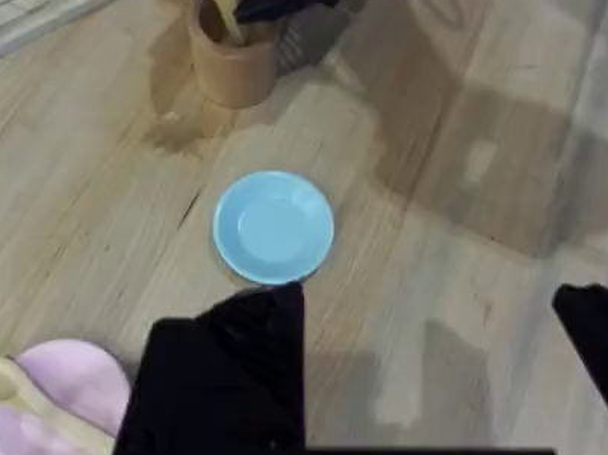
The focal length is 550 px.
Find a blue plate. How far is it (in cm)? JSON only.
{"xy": [274, 215], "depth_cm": 37.1}
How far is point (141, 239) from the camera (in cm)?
35.9
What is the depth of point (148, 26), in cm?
41.0
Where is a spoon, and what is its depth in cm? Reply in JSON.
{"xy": [2, 386], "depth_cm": 30.7}
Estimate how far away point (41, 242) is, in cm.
35.1
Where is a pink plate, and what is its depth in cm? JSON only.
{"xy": [76, 372], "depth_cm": 32.2}
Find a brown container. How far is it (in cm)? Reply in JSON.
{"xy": [235, 68], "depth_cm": 35.5}
